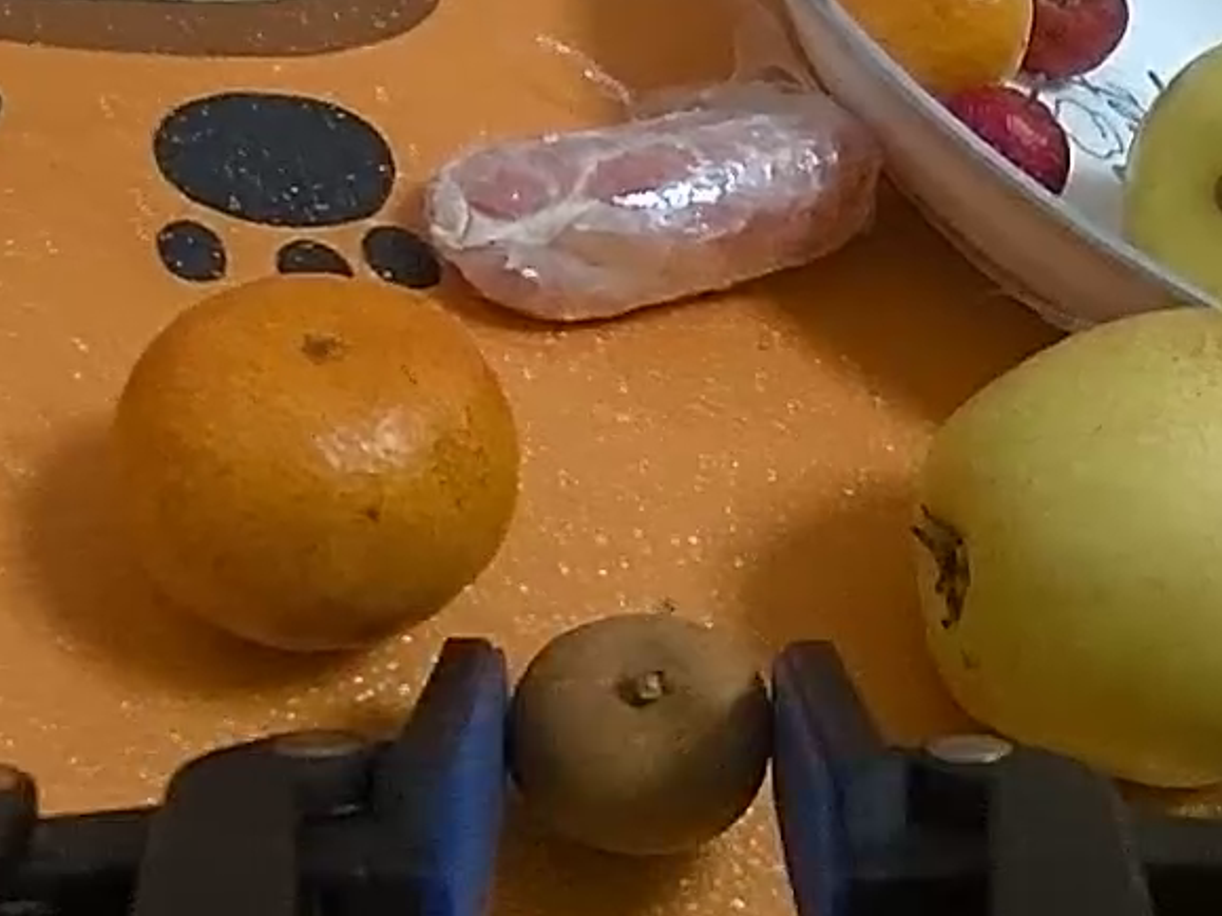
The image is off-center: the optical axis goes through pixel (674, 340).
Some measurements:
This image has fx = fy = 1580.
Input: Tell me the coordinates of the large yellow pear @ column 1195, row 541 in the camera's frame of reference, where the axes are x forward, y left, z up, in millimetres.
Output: (165, -60, -26)
